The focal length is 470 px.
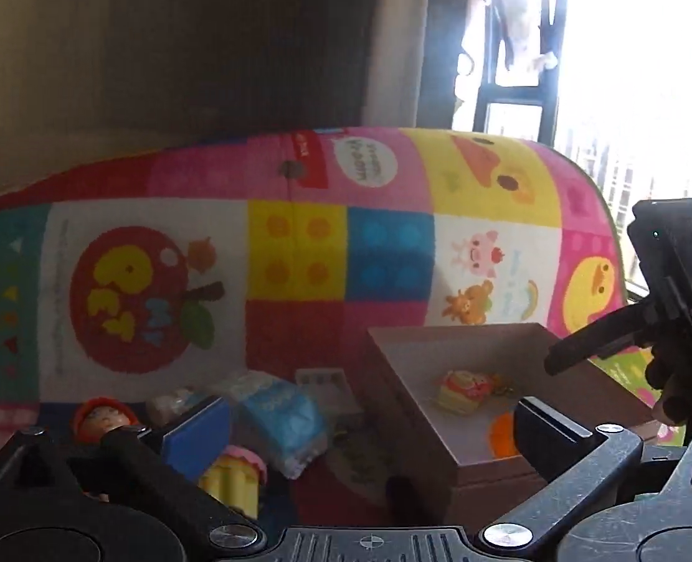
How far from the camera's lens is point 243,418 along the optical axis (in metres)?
0.32

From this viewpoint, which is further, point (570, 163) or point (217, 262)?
point (570, 163)

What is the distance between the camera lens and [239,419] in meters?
0.32

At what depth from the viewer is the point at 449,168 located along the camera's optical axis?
533 millimetres

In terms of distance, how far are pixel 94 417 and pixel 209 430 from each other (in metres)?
0.21

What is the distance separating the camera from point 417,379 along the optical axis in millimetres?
442

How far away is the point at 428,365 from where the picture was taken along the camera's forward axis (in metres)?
0.45

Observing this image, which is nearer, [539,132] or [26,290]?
[26,290]

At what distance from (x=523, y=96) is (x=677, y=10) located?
49.29 inches

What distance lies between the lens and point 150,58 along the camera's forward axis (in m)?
1.04

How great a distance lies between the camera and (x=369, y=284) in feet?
1.56

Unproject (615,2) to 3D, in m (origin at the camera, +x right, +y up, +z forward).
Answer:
(1.447, 1.541, 1.894)

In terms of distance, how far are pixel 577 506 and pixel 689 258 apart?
265 millimetres

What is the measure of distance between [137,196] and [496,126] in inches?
121.46

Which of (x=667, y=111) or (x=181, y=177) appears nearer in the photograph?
(x=181, y=177)

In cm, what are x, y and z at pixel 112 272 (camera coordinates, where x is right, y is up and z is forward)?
(-21.1, 0.8, 38.4)

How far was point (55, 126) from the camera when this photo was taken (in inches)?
38.88

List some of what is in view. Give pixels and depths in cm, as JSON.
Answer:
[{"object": "small red-hooded plastic figurine", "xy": [99, 417], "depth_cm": 27.9}, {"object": "yellow-and-pink cupcake-shaped toy", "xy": [235, 477], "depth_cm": 25.6}, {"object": "patchwork cartoon play mat", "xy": [300, 264], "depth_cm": 44.7}, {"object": "shallow pinkish cardboard box", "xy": [450, 330], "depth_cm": 44.5}, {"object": "soft blue-and-white packet", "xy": [278, 426], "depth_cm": 31.0}, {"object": "orange rounded plastic toy", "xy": [501, 429], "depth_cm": 39.4}]
